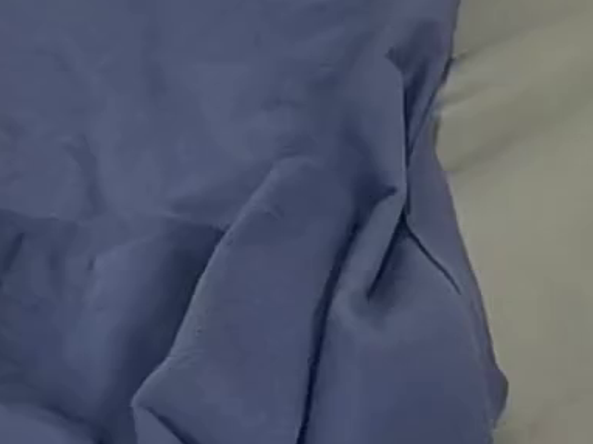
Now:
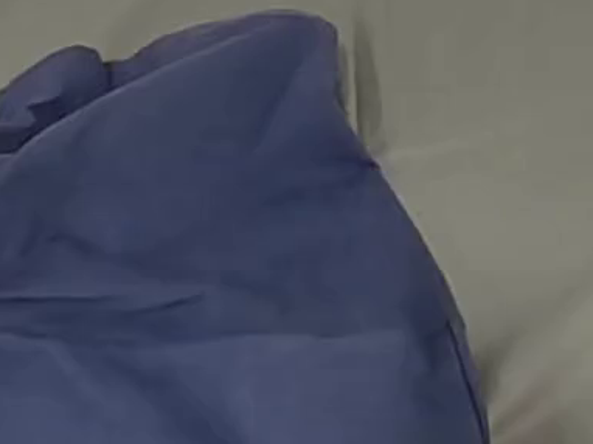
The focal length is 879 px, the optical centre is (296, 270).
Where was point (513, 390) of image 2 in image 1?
[472, 75]
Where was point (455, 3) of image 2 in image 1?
out of view
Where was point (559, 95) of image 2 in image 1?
out of view
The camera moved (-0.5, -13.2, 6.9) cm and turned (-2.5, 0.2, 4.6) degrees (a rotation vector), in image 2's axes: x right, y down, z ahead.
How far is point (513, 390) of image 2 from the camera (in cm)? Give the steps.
In image 1: (472, 75)
Lens distortion: small
With the camera's turn undone = (472, 75) rotated by (2.5, -0.2, -4.6) degrees = (453, 21)
Parallax in y = 21 - 390 = -369 px
Pixels from centre = 21 - 270 = -249 px
Depth = (focal length × move down - pixels from centre × move ahead) / parallax = (879 × (-13.2) - (-249) × 6.9) / (-369) = (-11602.8 - (-1718.1)) / (-369) = -9884.7 / (-369) = 26.8 cm
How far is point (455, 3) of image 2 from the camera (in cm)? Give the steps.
In image 1: out of view, so can't triangulate
Depth ≈ 39.4 cm
